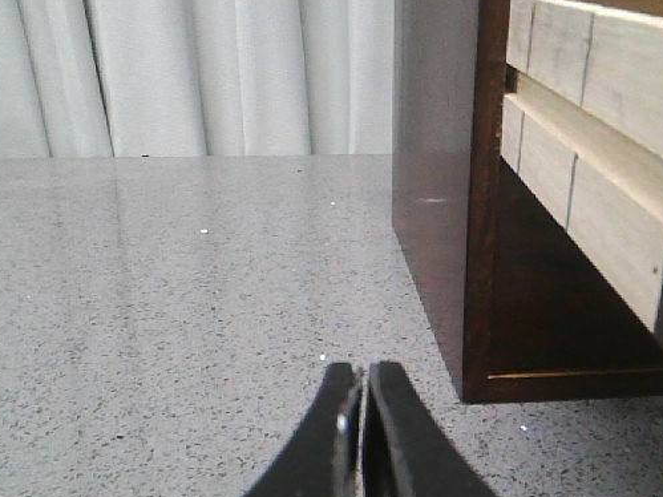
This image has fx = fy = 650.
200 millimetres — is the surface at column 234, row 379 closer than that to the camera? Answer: No
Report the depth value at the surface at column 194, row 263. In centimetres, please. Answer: ~46.4 centimetres
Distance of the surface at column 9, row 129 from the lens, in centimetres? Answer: ~75.6 centimetres
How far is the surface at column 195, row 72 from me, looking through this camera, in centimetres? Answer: ~74.2 centimetres
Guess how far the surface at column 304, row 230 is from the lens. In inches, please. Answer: ~20.6 inches
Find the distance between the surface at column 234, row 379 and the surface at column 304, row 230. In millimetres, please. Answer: ~215 millimetres
